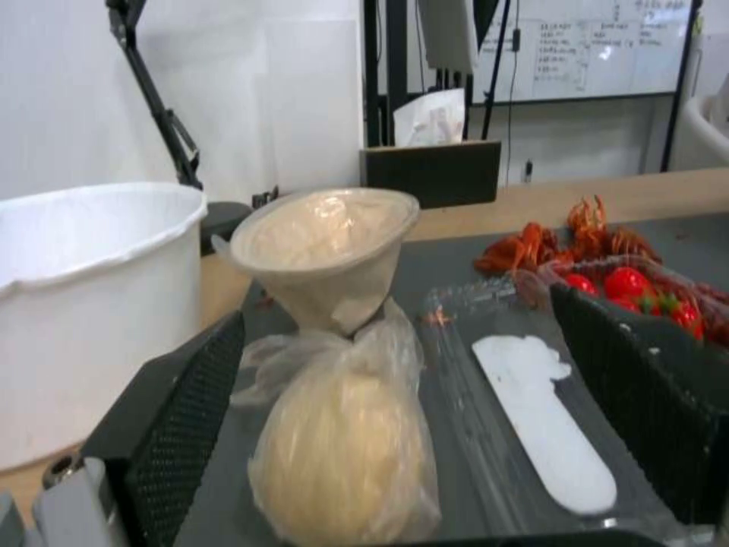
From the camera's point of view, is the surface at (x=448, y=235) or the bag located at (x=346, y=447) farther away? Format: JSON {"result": "surface at (x=448, y=235)"}
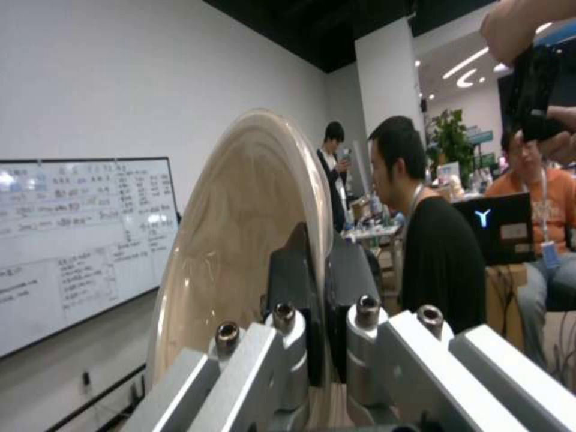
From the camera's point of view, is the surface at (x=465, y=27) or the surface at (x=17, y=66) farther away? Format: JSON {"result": "surface at (x=465, y=27)"}
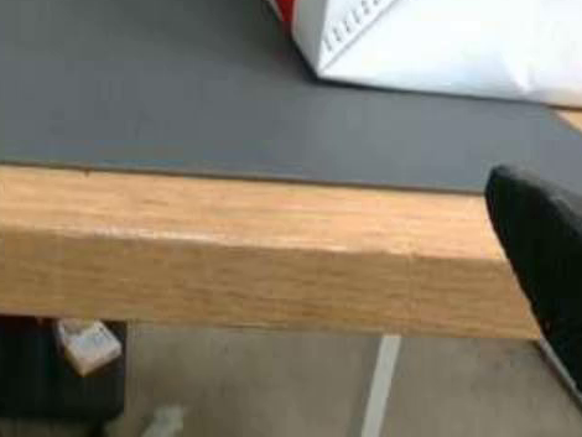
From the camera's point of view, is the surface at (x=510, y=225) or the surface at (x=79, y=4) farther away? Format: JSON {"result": "surface at (x=79, y=4)"}
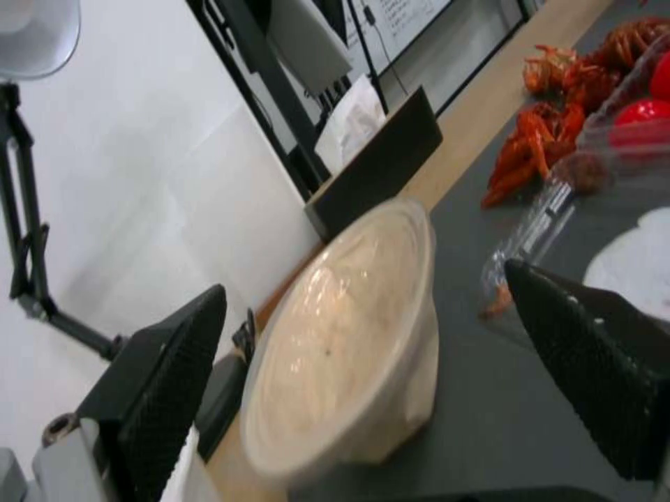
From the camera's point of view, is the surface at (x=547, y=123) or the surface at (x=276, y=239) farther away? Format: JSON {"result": "surface at (x=276, y=239)"}
